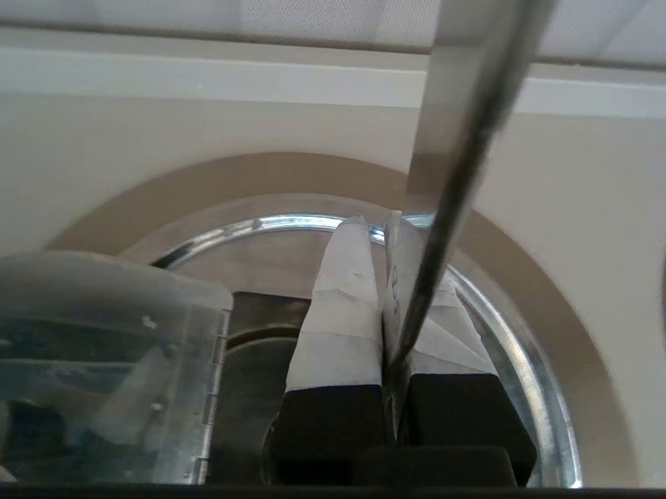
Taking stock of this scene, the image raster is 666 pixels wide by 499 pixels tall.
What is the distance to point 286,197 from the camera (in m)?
0.221

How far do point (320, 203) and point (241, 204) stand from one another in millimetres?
38

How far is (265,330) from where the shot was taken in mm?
190

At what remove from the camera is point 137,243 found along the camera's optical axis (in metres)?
0.196

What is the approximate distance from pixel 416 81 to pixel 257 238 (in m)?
0.129

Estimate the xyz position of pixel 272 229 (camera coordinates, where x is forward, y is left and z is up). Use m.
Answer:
(0.212, 0.028, 0.009)

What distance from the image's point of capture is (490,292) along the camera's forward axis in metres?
0.217

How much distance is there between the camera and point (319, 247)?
0.215 meters

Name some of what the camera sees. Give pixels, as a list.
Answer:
- thin steel rod [446, 228]

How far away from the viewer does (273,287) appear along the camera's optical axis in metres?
0.199

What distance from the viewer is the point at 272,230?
0.213 meters

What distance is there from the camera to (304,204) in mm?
220

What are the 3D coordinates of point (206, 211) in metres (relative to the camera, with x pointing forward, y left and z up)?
(0.210, 0.059, 0.018)
